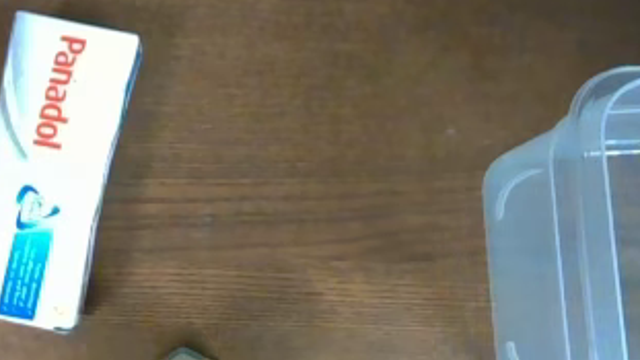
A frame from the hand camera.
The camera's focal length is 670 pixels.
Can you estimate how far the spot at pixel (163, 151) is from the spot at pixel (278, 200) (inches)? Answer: Roughly 2.2 inches.
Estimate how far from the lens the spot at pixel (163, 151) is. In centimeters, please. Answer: About 28.9 centimeters.
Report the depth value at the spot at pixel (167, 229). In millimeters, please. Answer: 284 millimeters from the camera.
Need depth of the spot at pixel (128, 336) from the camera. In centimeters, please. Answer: Around 27.4 centimeters.
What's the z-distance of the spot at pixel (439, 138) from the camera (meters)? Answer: Close to 0.314 meters.
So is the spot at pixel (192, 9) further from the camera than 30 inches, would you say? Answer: no
